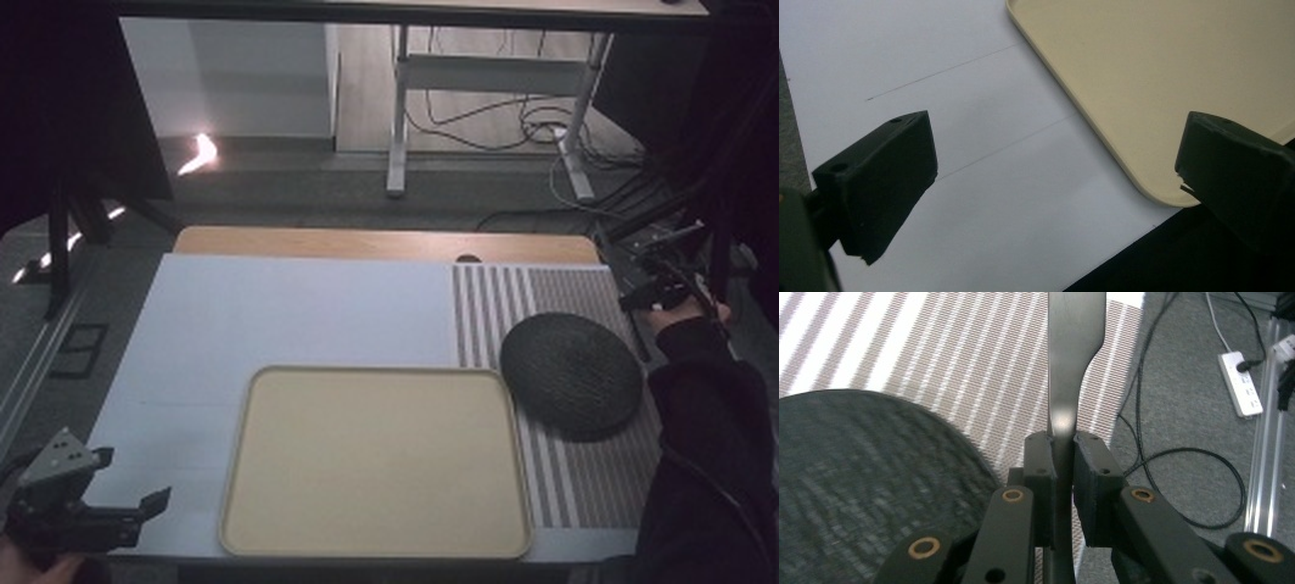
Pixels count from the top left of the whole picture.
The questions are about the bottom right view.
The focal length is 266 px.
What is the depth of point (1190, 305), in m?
0.96
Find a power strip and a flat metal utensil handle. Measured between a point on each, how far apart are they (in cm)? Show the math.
Power strip: pixel (1239, 384), depth ~ 91.0 cm
Flat metal utensil handle: pixel (1071, 384), depth ~ 10.4 cm
Offset in the image plane ~ 71.0 cm
Depth offset = 91.0 - 10.4 = 80.6 cm
Straight-line distance = sqrt(offset in the image plane**2 + depth offset**2) = sqrt(71.0**2 + 80.6**2) = 107.4 cm
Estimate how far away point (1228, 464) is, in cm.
86.8
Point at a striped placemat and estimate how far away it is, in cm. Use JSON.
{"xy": [980, 359], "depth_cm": 18.0}
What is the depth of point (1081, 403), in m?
0.18
